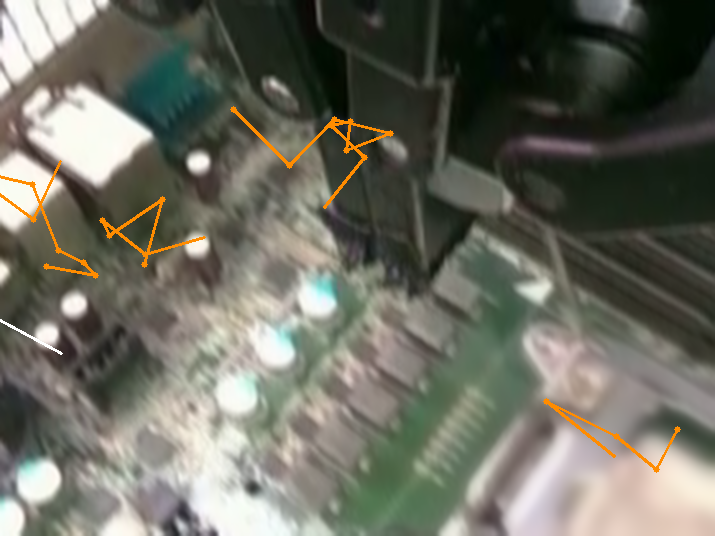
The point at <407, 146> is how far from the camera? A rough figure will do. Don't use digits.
Twelve centimetres.
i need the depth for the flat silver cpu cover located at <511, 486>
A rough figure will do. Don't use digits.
Twenty centimetres.
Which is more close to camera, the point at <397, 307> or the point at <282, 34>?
The point at <282, 34>.
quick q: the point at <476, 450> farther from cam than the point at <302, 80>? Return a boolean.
True
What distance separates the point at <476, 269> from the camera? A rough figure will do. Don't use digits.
Twenty-three centimetres.
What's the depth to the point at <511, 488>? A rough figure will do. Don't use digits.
Twenty centimetres.
